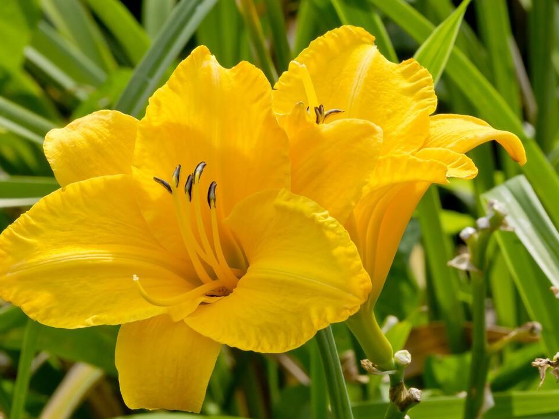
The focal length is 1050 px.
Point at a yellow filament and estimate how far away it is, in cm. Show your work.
Pixel: (206, 243)
Opposite edges: (195, 180), (229, 288)
Size in the image = sqrt((229 - 195)^2 + (288 - 180)^2) = 113 px
Physical size: about 2.9 cm
Depth = focal length * physical size / size in the image = 1050 * 2.9 / 113 = 26.9 cm
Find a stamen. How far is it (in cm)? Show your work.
Pixel: (188, 232)
Opposite edges: (173, 171), (203, 281)
Size in the image = sqrt((203 - 173)^2 + (281 - 171)^2) = 114 px
Physical size: about 2.8 cm
Depth = focal length * physical size / size in the image = 1050 * 2.8 / 114 = 25.8 cm
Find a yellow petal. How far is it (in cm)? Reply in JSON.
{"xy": [87, 259], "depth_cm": 26.4}
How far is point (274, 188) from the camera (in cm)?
25.1
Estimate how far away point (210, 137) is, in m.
0.268
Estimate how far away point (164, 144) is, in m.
0.265
